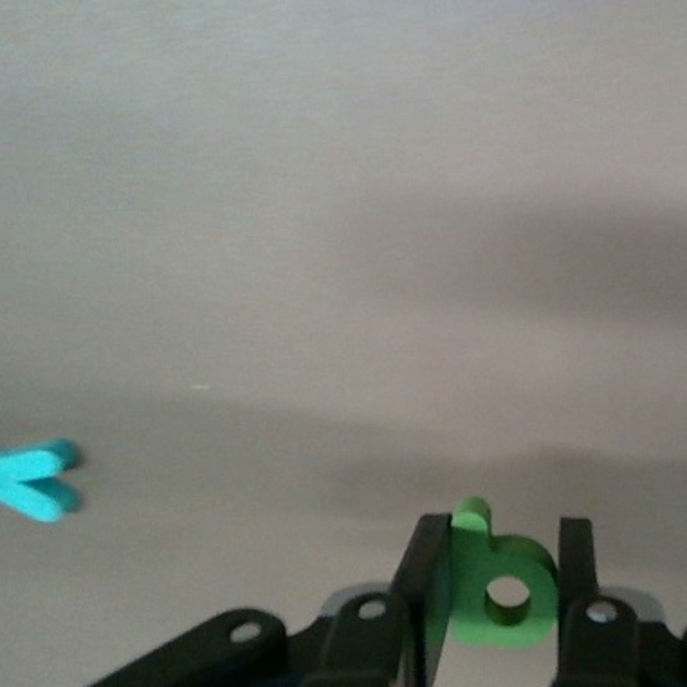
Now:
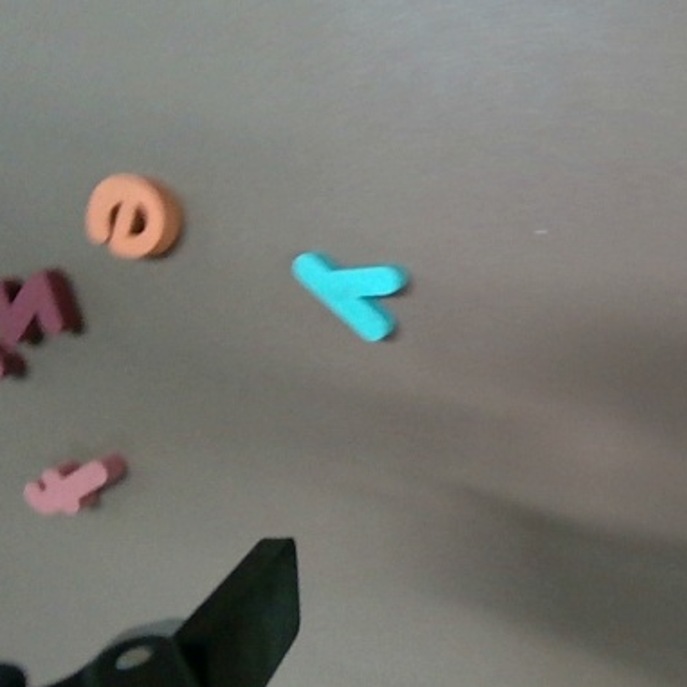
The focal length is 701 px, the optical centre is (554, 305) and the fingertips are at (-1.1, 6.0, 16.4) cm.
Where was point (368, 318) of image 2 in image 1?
[36, 502]
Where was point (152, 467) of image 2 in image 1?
out of view
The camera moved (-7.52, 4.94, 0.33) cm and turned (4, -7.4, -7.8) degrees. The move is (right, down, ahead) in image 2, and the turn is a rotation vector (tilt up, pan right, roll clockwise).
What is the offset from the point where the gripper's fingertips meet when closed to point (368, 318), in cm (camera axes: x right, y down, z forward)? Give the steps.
Same point in image 1: (36, 502)
Lens distortion: small
Without the rotation = (36, 502) rotated by (-4, 7.4, 7.8) degrees = (134, 475)
Disparity in x = 134 - 368 = -234 px
Pixels from centre = 134 - 554 = -420 px
Depth = (focal length × move right - pixels from centre × move ahead) / disparity = (701 × (-7.52) - (-420) × 0.33) / (-234) = (-5271.52 - (-138.6)) / (-234) = -5132.92 / (-234) = 21.9 cm
Right of the camera = (x - centre x) × depth / focal length = (368 - 554) × 21.9 / 701 = -5.8 cm
Down from the camera = (y - centre y) × depth / focal length = (318 - 305) × 21.9 / 701 = 0.4 cm
Offset = (right, down, depth) - fingertips = (-5.8, 0.4, 21.9) - (-1.1, 6.0, 16.4) = (-4.7, -5.6, 5.5) cm
Would closing now pinch that exact spot? no
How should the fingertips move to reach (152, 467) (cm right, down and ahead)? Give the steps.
Same point in image 1: out of view, so can't triangulate
Depth by eye ≈ 23.9 cm
Right of the camera ≈ -13.9 cm
Down from the camera ≈ 5.6 cm
Offset = (right, down, depth) - fingertips = (-13.9, 5.6, 23.9) - (-1.1, 6.0, 16.4) = (-12.8, -0.4, 7.5) cm
Would closing now pinch that exact spot? no
